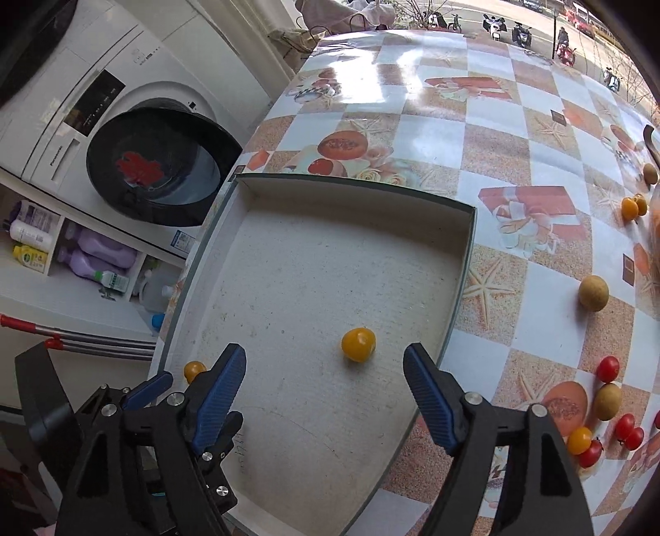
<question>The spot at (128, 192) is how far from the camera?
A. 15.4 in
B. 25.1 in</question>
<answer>B. 25.1 in</answer>
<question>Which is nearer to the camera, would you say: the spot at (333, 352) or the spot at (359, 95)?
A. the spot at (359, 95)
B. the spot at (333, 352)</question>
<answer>B. the spot at (333, 352)</answer>
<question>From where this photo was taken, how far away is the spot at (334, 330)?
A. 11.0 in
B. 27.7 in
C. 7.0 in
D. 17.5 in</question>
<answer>C. 7.0 in</answer>
